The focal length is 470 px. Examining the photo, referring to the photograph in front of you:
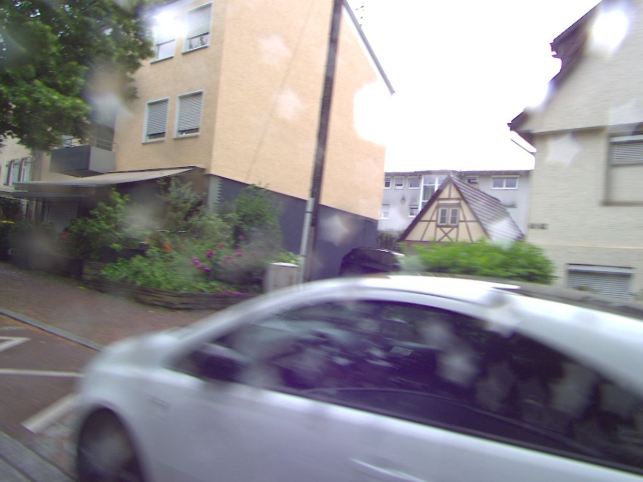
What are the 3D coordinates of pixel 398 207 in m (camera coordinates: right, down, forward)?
(6.90, -2.86, 41.52)

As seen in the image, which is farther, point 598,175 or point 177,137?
point 177,137

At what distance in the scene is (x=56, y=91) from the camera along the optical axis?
10622 mm

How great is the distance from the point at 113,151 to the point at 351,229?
9769 millimetres

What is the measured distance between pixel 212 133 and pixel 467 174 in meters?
27.8

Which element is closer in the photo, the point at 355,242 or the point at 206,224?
the point at 206,224

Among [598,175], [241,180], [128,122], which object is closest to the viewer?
[598,175]

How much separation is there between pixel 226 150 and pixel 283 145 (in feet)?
8.46

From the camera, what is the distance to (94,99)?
1199 centimetres

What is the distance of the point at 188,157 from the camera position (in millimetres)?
15915

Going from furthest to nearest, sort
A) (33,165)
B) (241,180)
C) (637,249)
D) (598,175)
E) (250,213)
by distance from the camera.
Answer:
(33,165)
(241,180)
(250,213)
(598,175)
(637,249)

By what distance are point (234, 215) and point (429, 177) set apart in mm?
28782

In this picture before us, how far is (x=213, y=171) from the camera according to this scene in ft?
50.0

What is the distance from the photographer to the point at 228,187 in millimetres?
15735

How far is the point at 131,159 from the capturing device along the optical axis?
1817 centimetres

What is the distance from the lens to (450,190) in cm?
2442

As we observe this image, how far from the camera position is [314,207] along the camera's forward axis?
11.8m

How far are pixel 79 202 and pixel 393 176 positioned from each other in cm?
2751

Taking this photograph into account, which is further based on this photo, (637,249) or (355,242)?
(355,242)

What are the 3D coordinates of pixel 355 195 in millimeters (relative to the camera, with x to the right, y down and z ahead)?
(1541, -1945, 20898)

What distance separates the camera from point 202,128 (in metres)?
15.6

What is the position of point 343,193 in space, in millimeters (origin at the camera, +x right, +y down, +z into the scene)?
(1000, -1958, 20285)

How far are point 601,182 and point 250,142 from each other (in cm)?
1088
